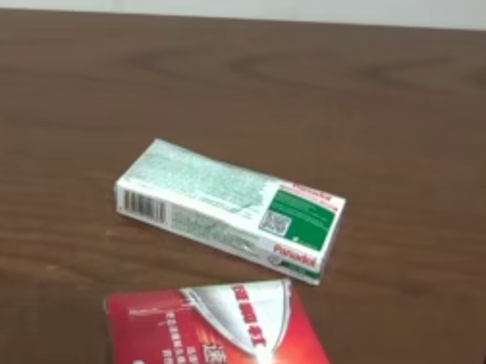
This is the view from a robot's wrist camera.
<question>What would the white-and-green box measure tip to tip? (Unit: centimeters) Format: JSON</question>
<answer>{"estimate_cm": 11.7}</answer>
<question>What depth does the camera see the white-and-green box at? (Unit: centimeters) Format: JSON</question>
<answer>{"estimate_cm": 33.1}</answer>
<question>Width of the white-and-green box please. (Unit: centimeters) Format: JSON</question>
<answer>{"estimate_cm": 4.6}</answer>
